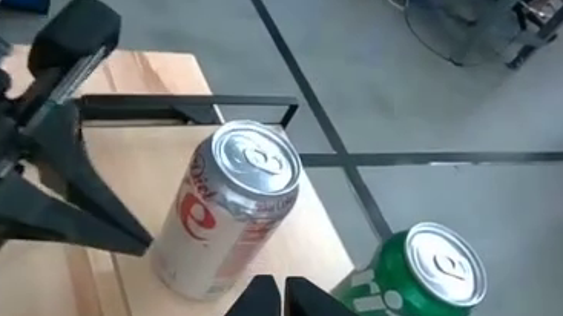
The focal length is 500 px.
### Ignore everything else; how wide is the silver-and-red can located at (238,189)? Use centimeters. Use a full sentence.
For the silver-and-red can located at (238,189), the width is 5.9 centimetres.

### Find the distance between the silver-and-red can located at (238,189) and the camera. Use centimeters. Use a full sentence.
In this image, the depth of the silver-and-red can located at (238,189) is roughly 26.8 centimetres.

### depth of the green can located at (416,292)
Use centimeters. Use a full sentence.
The range from the camera to the green can located at (416,292) is 27.2 centimetres.

### What's the distance between the green can located at (416,292) and the silver-and-red can located at (238,189)? Use centimeters. Use a full sentence.
In the real scene, the green can located at (416,292) and the silver-and-red can located at (238,189) are separated by 11.2 centimetres, point to point.

